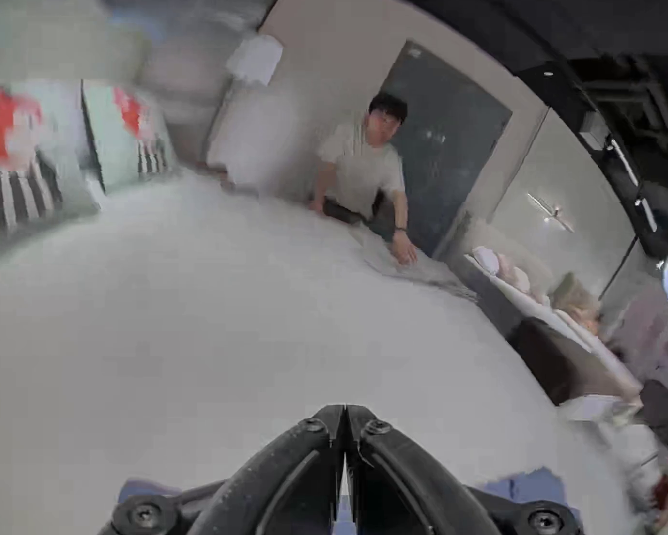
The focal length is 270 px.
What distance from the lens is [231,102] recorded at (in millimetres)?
2222

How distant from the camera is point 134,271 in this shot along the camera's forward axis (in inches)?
15.56

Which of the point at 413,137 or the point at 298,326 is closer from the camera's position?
the point at 298,326

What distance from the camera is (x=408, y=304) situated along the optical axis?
77.2 centimetres

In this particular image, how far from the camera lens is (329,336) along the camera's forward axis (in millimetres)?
482

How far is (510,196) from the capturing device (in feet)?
9.254

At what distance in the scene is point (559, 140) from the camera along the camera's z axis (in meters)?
2.493

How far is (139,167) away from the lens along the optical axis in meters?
0.690

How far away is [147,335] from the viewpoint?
30.5cm

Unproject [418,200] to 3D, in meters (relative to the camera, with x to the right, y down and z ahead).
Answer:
(0.917, -0.743, 2.853)

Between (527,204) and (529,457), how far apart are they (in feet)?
11.321

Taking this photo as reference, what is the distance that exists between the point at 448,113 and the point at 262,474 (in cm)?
316.7

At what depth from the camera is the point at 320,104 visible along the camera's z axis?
234.1 centimetres

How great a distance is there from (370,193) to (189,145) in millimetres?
1641

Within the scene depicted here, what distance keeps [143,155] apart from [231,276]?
59.2 centimetres

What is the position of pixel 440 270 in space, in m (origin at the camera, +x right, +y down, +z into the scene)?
(0.498, 0.007, 1.225)

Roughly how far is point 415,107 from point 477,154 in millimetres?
874

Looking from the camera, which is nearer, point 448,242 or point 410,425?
point 410,425

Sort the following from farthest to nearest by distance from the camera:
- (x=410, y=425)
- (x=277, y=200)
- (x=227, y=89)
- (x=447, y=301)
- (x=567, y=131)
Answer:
(x=567, y=131) → (x=227, y=89) → (x=277, y=200) → (x=447, y=301) → (x=410, y=425)

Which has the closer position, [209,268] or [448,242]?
[209,268]

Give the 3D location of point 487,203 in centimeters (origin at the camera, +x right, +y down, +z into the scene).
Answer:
(180.8, -80.0, 288.8)

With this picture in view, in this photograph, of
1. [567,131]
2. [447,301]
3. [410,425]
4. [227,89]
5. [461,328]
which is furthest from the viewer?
[567,131]

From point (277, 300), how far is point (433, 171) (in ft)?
8.955
